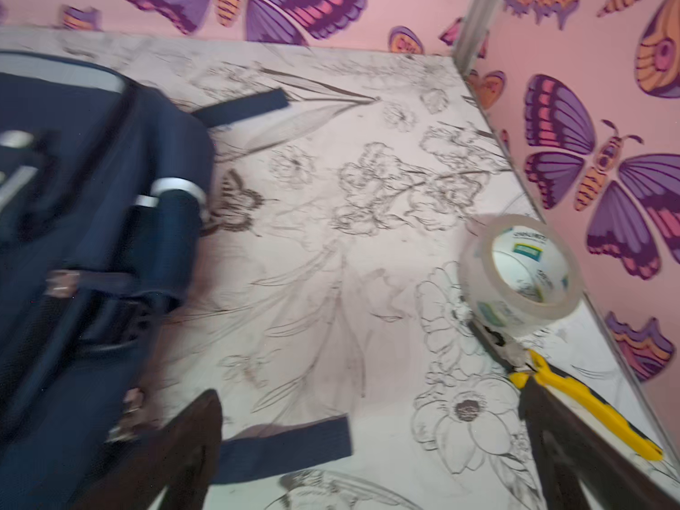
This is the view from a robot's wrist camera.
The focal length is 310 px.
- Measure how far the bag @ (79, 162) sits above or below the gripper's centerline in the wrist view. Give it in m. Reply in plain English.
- A correction of 0.034 metres up.
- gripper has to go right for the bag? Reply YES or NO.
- NO
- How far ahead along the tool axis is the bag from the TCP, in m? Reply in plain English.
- 0.144 metres.
